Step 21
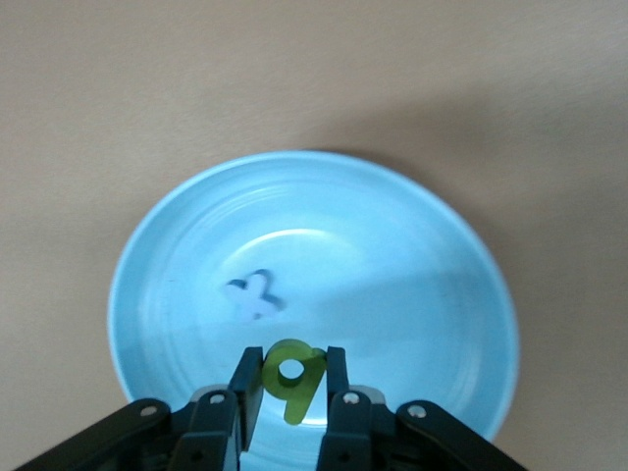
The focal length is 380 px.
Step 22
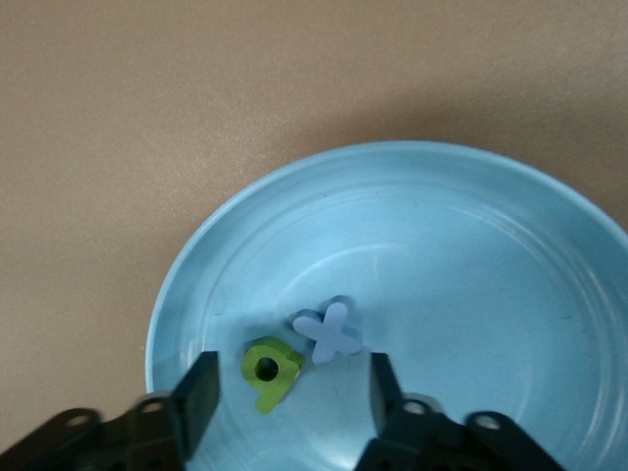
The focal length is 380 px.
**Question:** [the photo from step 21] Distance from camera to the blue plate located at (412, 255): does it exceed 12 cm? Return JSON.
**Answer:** {"value": true}

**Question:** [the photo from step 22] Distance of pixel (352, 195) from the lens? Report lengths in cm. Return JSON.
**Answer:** {"value_cm": 14.6}

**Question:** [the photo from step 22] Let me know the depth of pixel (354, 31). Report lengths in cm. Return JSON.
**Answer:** {"value_cm": 14.2}

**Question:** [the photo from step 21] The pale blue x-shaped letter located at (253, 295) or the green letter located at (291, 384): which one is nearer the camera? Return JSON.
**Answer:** {"value": "green letter"}

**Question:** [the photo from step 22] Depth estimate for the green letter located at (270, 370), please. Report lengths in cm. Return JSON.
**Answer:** {"value_cm": 17.0}

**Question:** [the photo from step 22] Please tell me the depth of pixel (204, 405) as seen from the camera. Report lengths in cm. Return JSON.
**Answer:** {"value_cm": 14.3}

